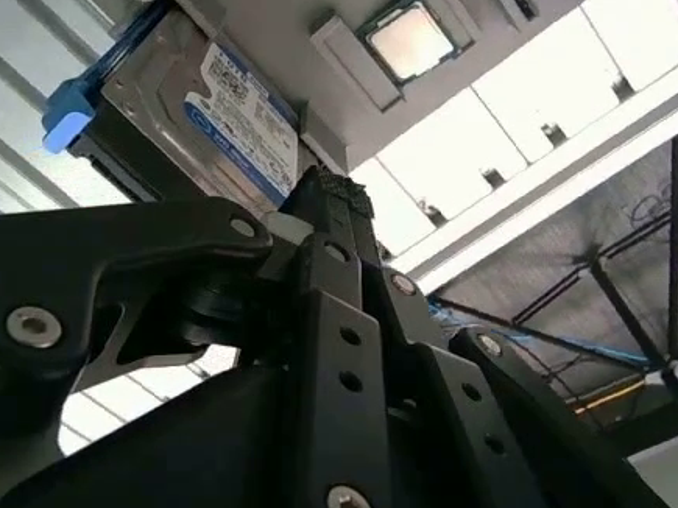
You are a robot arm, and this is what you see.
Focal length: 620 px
> Estimate how far from the lens the surface at (407, 131) is. Report lengths in cm. Round it.
35 centimeters
> What margin of depth does the surface at (402, 102) have over the surface at (218, 424), in cm? Round it.
24 centimeters
> How far from the camera would you say the surface at (449, 109) is, in cm? Round it.
34 centimeters
> Give the 3D distance separating the surface at (218, 424) and the surface at (402, 102). Report lengths in cm. Round it.
26 centimeters
> Any idea how far the surface at (574, 114) is from the surface at (407, 131), in cm? Round it.
9 centimeters
> Please compute the straight-line distance between the surface at (449, 109) and the surface at (415, 323). Report lengths in cm. Round it.
25 centimeters
